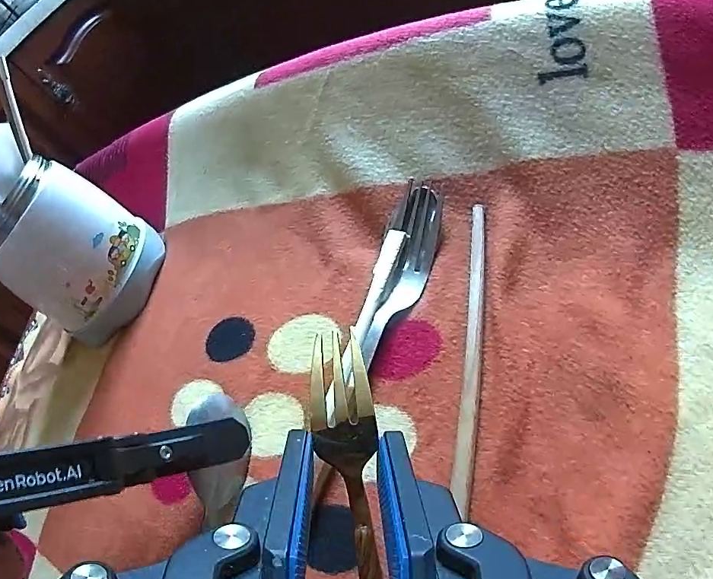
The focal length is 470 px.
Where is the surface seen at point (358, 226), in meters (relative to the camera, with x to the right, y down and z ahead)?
(0.001, -0.033, 0.244)

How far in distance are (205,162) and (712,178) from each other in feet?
1.014

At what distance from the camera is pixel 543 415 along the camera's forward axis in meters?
0.152

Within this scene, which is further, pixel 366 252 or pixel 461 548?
pixel 366 252

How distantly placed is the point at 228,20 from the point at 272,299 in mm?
990

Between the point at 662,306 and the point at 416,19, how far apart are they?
0.904m

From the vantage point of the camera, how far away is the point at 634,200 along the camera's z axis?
6.67 inches

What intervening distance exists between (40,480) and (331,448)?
0.271 ft

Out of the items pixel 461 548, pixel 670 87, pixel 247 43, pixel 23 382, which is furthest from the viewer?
pixel 247 43

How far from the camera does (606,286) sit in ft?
0.539

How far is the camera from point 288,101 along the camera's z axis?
0.902ft

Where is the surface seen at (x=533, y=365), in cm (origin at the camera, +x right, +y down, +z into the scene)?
(6.6, 2.7, 16.3)

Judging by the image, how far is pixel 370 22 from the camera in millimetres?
891

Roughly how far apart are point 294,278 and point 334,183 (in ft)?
0.187

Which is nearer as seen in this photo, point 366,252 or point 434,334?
point 434,334

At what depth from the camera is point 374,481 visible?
6.68 inches

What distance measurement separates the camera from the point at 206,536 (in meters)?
0.072

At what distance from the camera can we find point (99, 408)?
27.7 cm

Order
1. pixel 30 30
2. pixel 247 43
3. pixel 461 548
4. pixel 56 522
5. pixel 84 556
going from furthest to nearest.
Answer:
pixel 247 43 → pixel 30 30 → pixel 56 522 → pixel 84 556 → pixel 461 548

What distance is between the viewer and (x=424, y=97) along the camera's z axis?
0.229m

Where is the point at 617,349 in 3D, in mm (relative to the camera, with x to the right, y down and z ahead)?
(94, 20, 150)

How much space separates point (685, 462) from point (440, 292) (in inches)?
4.77
